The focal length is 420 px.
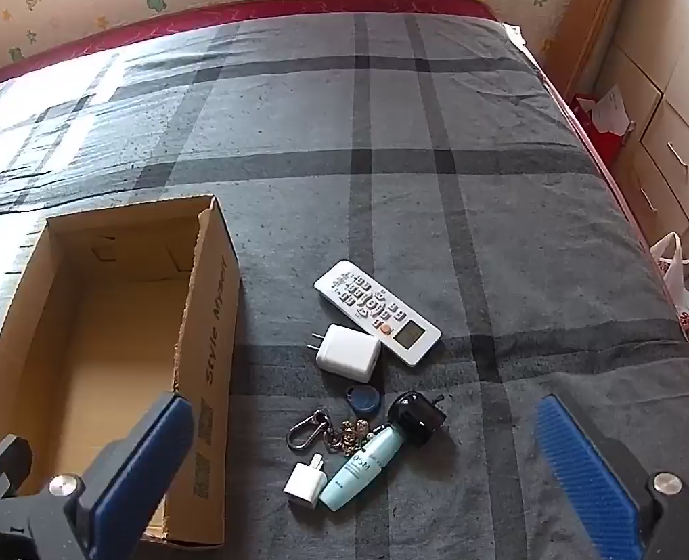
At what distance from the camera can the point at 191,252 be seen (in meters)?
0.42

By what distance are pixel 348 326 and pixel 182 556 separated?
0.906 ft

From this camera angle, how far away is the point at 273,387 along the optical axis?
37.9 centimetres

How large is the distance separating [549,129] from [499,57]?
25.1 centimetres

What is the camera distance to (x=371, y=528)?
0.980ft

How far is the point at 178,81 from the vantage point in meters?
0.72

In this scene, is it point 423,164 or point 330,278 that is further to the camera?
point 423,164

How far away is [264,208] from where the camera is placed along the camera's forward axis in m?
0.52

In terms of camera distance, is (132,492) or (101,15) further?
(101,15)

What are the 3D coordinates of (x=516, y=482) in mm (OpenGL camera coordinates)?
(147, -176, -308)

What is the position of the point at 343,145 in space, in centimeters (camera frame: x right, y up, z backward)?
(-0.3, 19.5, -58.3)

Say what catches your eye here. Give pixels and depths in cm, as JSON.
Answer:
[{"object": "blue tag", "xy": [364, 400], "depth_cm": 36.9}, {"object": "black plug", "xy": [415, 417], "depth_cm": 32.5}, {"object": "white remote", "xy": [377, 311], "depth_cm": 40.9}, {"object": "bed", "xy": [443, 211], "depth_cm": 49.8}, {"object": "teal bottle", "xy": [363, 468], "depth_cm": 31.5}, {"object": "white charger", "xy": [348, 351], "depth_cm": 37.8}]

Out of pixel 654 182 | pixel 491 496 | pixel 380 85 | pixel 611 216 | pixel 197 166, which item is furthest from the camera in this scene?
pixel 654 182

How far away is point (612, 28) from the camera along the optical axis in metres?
1.04

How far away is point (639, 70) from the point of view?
38.39 inches

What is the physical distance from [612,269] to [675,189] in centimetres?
83.6

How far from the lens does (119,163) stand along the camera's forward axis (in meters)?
0.59

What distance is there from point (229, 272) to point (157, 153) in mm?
325
